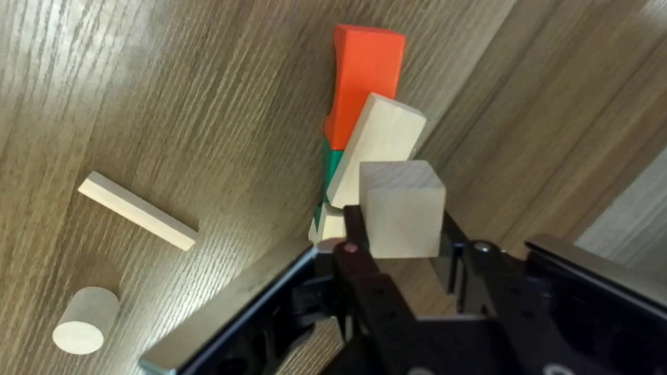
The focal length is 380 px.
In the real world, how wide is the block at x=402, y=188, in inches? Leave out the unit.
1.3
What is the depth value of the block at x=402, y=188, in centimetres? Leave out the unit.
14.5
